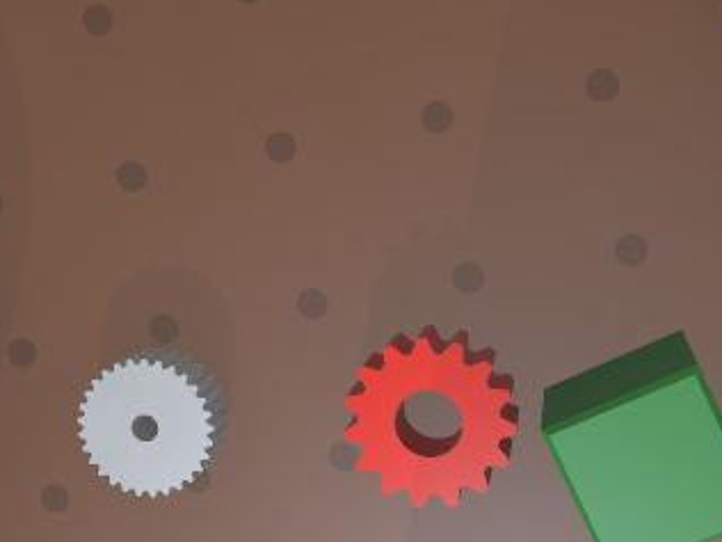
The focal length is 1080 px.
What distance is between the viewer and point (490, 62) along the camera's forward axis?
0.822 ft

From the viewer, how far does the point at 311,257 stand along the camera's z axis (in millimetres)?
267

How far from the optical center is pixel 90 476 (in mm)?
288

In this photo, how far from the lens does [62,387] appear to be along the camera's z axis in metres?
0.285

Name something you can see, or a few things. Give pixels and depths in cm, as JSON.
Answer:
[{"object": "gear", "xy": [421, 451], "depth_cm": 25.7}, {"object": "cube", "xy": [647, 456], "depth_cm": 22.3}]

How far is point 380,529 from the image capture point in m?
0.275

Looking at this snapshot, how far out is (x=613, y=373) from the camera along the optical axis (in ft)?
0.794

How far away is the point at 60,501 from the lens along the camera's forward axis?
0.290m

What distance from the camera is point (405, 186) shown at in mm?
259
